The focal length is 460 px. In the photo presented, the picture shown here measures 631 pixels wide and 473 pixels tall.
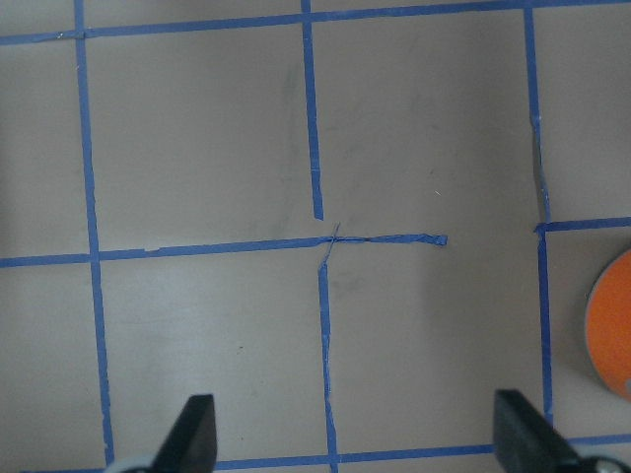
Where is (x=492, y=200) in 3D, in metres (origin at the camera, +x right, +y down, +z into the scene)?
(0.188, -0.040, 0.489)

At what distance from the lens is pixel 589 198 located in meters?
0.49

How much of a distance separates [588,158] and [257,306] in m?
0.39

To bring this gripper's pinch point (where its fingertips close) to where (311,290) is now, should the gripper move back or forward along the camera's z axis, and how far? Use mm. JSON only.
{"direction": "forward", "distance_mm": 332}

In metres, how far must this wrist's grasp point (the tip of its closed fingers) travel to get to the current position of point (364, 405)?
0.36

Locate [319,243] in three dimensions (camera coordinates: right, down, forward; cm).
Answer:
(0.3, 0.6, 49.1)

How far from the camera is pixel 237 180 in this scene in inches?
19.31

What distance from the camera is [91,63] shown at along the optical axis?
0.49 meters

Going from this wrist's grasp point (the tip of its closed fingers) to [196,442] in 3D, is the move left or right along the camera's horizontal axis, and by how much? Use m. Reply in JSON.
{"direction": "left", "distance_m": 0.045}

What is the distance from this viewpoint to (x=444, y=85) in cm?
48.7

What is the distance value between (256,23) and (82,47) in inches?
7.43

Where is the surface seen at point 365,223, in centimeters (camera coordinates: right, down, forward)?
(5.2, -1.6, 49.1)

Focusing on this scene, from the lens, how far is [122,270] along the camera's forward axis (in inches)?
19.41

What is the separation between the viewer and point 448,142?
1.602 ft

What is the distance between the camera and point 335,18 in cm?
48.6

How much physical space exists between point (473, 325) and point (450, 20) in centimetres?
32.7

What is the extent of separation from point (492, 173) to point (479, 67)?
0.11m

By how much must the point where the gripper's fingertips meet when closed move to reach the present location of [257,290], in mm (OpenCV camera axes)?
(-76, -2, 332)

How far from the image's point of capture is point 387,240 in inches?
19.33

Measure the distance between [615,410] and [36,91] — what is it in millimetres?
713

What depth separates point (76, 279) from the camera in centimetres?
49.4

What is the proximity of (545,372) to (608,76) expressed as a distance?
325 millimetres
